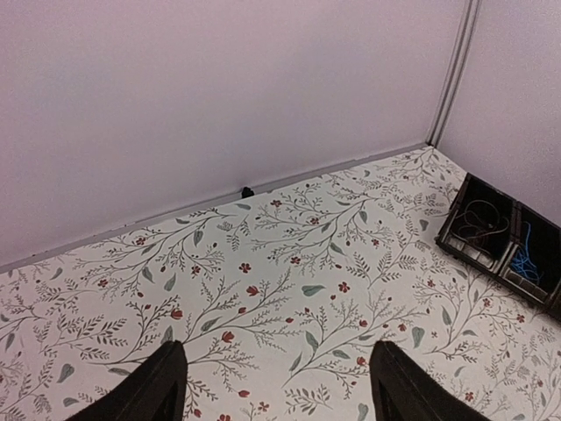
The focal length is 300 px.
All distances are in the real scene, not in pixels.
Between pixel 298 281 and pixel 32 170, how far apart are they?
1.385ft

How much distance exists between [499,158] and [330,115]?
0.463 m

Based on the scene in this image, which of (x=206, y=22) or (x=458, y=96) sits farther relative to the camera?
(x=458, y=96)

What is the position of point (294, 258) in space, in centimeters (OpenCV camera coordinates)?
(2.4, 7.6, 43.5)

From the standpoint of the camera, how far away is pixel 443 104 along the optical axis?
69.0 cm

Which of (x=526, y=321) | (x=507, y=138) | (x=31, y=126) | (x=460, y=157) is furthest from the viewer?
(x=460, y=157)

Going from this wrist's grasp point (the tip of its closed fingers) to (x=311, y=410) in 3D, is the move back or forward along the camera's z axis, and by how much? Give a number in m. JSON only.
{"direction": "forward", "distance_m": 0.182}

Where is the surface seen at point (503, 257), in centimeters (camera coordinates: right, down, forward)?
(35.7, 8.1, 37.6)

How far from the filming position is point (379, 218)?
1.661ft

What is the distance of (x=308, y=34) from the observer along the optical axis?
41.8 cm

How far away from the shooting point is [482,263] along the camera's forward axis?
0.397 m

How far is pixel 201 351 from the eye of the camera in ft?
1.053

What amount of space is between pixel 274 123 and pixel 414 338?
0.401 meters

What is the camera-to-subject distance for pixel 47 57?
261 mm

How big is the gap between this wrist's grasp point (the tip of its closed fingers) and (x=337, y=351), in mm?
277

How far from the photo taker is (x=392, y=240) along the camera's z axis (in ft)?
1.542

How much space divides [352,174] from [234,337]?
405 millimetres

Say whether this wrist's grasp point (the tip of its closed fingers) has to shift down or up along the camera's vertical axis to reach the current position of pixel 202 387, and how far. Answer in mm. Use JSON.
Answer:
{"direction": "down", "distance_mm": 152}

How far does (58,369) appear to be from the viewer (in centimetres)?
26.9

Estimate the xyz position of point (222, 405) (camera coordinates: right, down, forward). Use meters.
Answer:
(-0.061, 0.218, 0.274)

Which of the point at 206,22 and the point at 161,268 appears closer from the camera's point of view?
the point at 206,22

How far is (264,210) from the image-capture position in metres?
0.508

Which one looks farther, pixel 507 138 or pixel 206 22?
pixel 507 138

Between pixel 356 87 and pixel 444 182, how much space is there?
297 millimetres

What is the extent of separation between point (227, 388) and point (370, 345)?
181 mm

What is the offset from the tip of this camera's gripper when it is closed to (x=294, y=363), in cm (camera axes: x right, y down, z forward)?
(1.9, 13.2, 22.4)

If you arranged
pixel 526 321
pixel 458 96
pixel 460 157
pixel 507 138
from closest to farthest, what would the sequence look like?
pixel 526 321 → pixel 507 138 → pixel 458 96 → pixel 460 157
